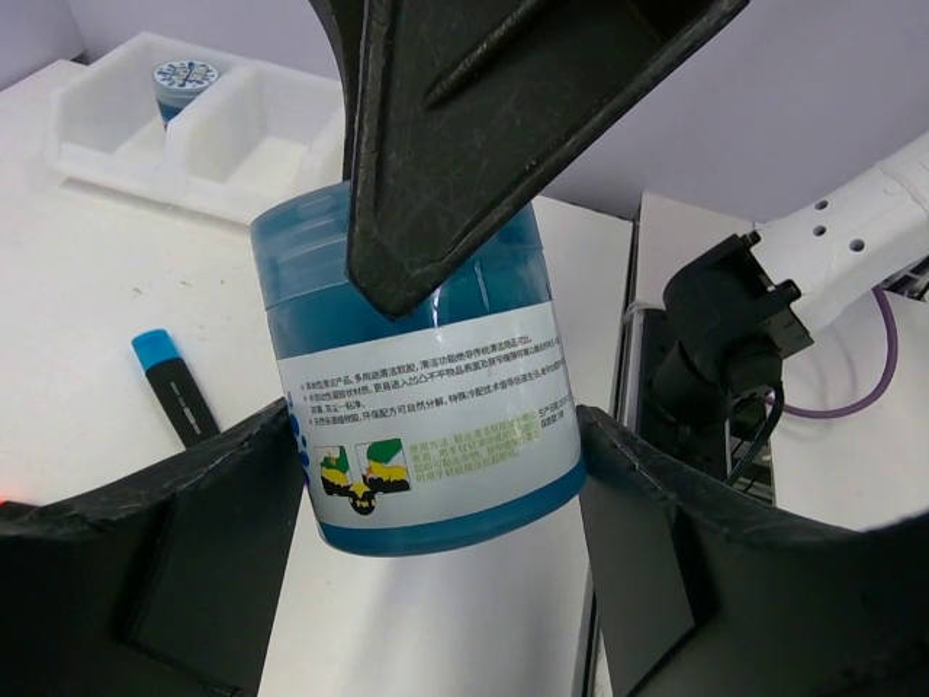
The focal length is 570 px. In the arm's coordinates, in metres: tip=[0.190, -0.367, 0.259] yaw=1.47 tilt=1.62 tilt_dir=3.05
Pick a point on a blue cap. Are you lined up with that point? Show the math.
Blue cap: pixel (153, 347)
Spot straight below the gripper: (441, 417)
Error right in the picture: about -0.198 m
Error up in the picture: about 0.193 m
Picture right, in the arm's axes = (cos(yaw), sin(yaw)) = (cos(1.47), sin(1.47)) = (0.101, 0.995)
Picture up, in the arm's axes = (-sin(yaw), cos(yaw)) = (-0.995, 0.101)
Move = error right * picture right + error up * picture up = -0.198 * (0.101, 0.995) + 0.193 * (-0.995, 0.101) = (-0.212, -0.178) m
New position = tip + move = (0.190, -0.367) + (-0.212, -0.178) = (-0.022, -0.545) m
Distance to move = sqrt((-0.212)^2 + (-0.178)^2) = 0.277 m
Lined up (within 0.02 m)? 0.277 >= 0.02, so no
